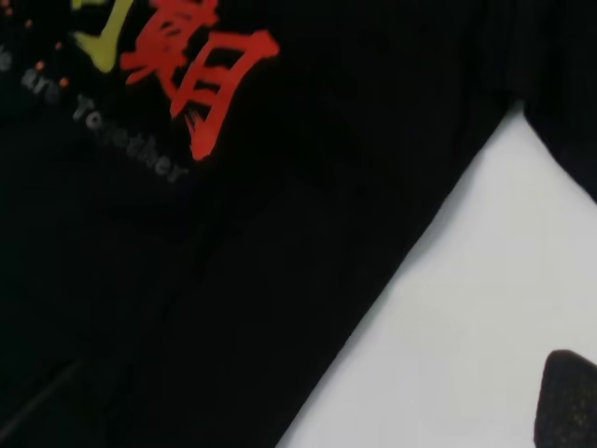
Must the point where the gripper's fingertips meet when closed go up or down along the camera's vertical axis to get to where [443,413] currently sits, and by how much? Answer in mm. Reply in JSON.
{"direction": "down", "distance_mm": 58}

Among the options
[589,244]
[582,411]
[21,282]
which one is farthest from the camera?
[21,282]

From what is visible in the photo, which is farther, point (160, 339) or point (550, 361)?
point (160, 339)

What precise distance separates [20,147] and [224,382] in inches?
6.27

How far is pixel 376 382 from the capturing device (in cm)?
27.5

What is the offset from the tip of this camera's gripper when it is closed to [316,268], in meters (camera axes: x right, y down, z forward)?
(0.005, -0.011, 0.154)

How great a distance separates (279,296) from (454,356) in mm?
88

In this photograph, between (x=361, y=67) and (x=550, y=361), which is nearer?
(x=550, y=361)

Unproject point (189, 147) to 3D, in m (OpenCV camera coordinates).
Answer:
(-0.053, -0.040, 0.279)

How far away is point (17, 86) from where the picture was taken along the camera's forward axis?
0.29m

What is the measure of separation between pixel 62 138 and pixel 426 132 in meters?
0.18

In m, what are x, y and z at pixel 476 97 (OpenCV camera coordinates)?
(0.081, -0.059, 0.255)

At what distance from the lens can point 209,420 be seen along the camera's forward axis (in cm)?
28.7

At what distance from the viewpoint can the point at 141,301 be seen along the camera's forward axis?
0.29 metres

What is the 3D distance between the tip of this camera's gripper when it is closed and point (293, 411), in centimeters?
17.2

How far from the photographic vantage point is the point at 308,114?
267mm

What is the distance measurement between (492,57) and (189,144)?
146mm

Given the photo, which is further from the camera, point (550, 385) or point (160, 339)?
point (160, 339)

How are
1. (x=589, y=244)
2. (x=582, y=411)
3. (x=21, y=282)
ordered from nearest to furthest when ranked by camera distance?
(x=582, y=411)
(x=589, y=244)
(x=21, y=282)

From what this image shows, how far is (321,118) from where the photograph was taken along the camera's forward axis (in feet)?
0.88

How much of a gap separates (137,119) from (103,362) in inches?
5.01

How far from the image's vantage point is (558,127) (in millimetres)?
252

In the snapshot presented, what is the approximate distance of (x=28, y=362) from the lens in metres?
0.30

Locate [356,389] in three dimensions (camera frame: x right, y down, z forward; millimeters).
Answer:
(29, 79, 277)

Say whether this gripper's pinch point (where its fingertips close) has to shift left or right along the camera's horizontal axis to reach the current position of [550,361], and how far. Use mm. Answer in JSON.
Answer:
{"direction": "right", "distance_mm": 46}

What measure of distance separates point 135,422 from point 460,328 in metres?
0.17

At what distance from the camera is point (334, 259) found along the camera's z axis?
271mm
